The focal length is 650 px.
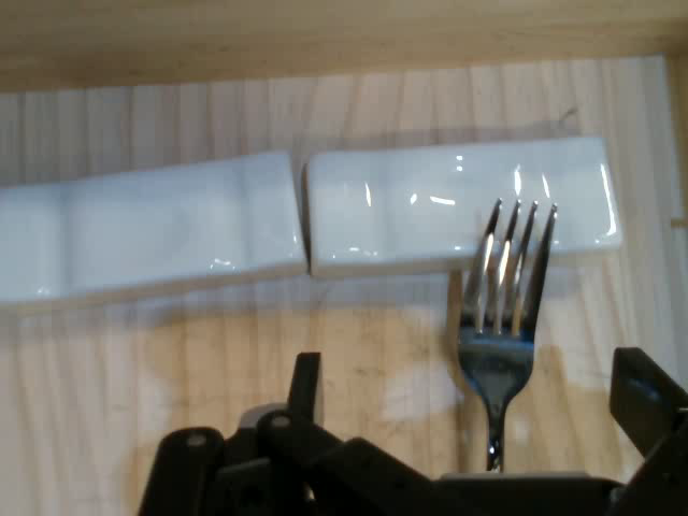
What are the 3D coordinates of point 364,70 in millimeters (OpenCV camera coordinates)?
(8, -70, 243)

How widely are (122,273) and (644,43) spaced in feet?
0.663

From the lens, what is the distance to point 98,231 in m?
0.219

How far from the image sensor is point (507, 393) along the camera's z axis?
0.722ft

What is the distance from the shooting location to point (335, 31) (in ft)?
0.699

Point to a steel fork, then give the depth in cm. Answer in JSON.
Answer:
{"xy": [504, 312], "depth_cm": 22.0}

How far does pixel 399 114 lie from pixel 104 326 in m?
0.133

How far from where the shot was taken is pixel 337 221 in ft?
0.721

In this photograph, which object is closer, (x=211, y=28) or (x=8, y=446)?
(x=211, y=28)

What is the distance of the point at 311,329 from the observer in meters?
0.235

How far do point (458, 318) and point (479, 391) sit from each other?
28 millimetres

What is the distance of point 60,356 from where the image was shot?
9.21 inches

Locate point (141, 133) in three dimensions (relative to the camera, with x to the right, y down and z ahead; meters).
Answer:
(-0.076, -0.046, 0.243)

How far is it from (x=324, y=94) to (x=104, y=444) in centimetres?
15.0

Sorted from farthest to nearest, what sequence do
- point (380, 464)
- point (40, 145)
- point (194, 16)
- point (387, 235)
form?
point (40, 145)
point (387, 235)
point (194, 16)
point (380, 464)

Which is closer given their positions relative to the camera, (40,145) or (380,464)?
(380,464)

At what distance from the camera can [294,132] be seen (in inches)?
9.60

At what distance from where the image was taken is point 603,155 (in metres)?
0.229
